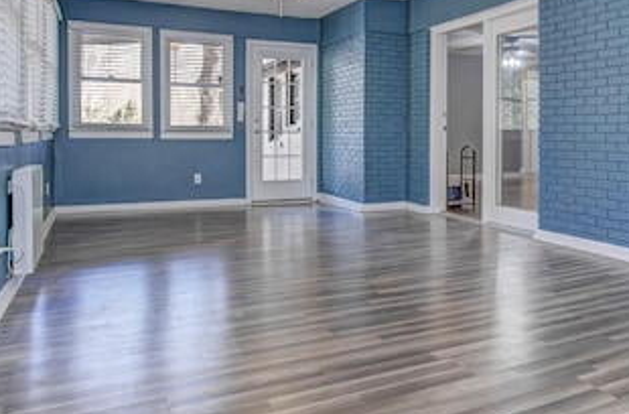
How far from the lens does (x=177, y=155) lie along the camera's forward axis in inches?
334

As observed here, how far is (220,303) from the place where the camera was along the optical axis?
12.1 ft

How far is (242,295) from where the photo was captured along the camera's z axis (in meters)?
3.84

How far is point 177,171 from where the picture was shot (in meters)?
8.50

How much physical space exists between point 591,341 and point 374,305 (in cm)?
123

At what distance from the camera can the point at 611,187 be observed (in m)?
4.36

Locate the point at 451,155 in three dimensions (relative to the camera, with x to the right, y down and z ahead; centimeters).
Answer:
(225, -85, 968)

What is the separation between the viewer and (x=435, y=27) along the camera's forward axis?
6.98 meters

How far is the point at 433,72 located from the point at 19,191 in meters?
4.79

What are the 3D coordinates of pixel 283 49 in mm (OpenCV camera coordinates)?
(-408, -2248, 8752)

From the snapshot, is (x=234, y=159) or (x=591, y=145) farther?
(x=234, y=159)

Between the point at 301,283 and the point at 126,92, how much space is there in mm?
5124

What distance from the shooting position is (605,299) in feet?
10.8

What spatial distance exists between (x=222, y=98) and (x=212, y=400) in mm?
6639

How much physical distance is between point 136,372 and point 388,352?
1016mm

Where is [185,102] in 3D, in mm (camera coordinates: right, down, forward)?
(-1626, -1406, 8465)

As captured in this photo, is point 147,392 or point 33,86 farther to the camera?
point 33,86

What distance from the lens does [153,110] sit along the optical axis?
27.4ft

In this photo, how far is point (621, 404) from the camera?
6.70 ft

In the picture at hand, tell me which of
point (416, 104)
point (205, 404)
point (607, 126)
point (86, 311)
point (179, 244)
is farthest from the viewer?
point (416, 104)

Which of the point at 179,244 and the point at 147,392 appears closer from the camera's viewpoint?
the point at 147,392

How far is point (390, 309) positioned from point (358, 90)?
4882 millimetres

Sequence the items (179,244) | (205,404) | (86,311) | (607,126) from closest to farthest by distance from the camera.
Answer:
(205,404) → (86,311) → (607,126) → (179,244)
